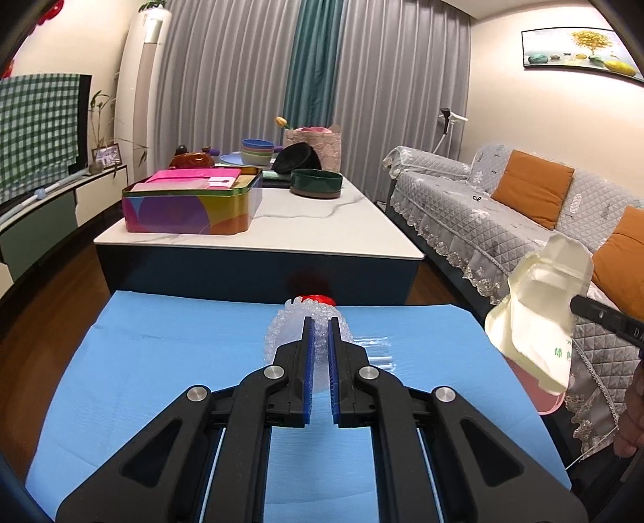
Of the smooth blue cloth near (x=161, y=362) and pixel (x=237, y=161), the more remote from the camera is pixel (x=237, y=161).
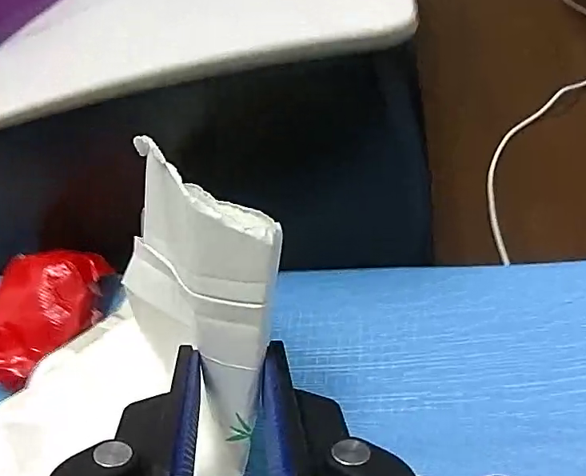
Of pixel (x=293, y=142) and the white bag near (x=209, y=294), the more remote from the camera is pixel (x=293, y=142).
